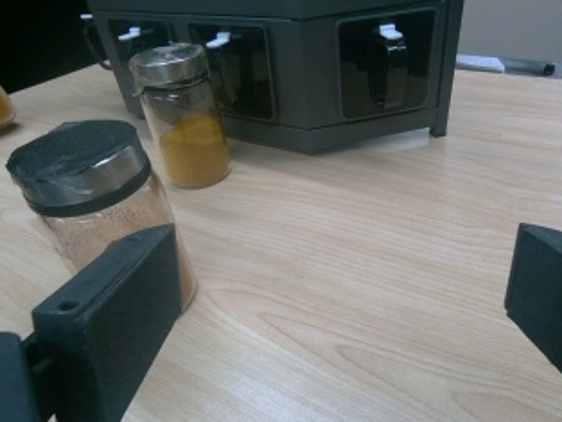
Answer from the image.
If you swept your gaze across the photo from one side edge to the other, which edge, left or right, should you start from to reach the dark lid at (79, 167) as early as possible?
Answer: left
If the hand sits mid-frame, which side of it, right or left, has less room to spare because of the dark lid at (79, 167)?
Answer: left
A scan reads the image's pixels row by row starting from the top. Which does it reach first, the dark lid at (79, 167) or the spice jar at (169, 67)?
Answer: the spice jar
